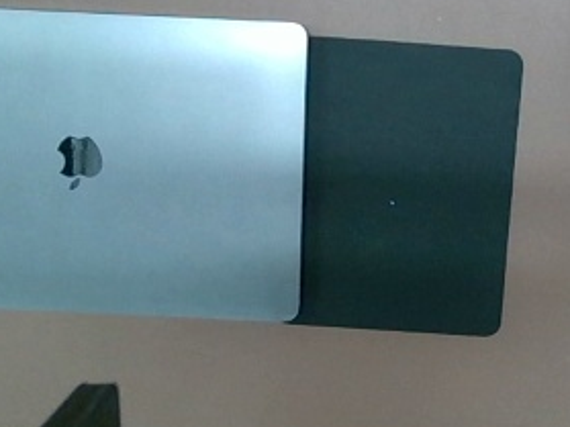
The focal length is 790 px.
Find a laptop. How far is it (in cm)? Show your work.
Position in the image: (68, 160)
Edges: (75, 309), (87, 16)
Span in the image = sqrt((87 - 75)**2 + (309 - 16)**2) = 293 px
True span ~ 20.5 cm
Depth = focal length * true span / span in the image = 790 * 20.5 / 293 = 55.3 cm
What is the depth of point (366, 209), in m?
0.559
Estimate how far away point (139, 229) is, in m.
0.546
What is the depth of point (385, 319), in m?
0.569
